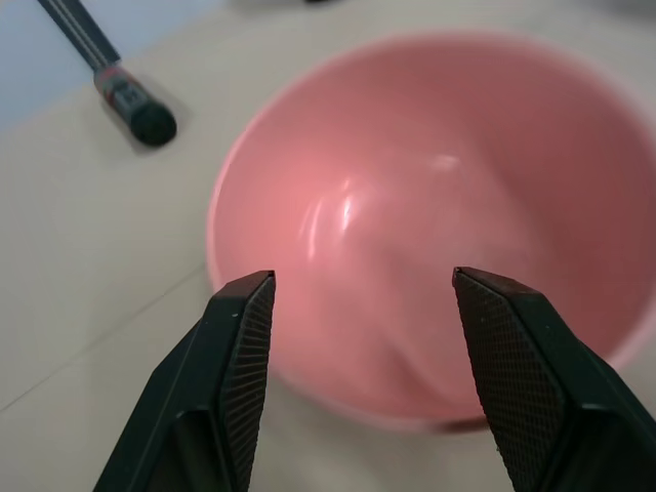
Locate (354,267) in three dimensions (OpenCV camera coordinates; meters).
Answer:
(0.010, 0.009, 0.182)

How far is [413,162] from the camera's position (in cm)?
19.2

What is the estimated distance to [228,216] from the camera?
0.528 ft

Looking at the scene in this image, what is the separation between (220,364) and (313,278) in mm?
119

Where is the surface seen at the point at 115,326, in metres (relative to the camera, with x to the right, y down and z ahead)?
(-0.127, 0.046, 0.236)

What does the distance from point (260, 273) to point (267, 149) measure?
0.10 m

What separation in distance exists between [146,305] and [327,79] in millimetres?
163

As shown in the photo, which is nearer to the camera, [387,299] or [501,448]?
[501,448]

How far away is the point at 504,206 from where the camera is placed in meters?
0.17

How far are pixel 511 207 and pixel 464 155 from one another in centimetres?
3.2

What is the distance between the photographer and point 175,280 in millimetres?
238

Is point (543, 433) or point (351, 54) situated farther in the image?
point (351, 54)

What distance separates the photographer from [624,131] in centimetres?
12.7

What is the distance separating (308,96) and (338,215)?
5.6cm

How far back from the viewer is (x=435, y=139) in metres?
0.19

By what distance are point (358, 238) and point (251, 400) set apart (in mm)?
125

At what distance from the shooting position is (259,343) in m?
0.08

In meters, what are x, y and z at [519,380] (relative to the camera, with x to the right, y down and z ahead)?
(0.031, 0.022, 0.068)

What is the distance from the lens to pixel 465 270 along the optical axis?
0.317 ft

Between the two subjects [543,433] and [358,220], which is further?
[358,220]

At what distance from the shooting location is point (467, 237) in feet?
0.57
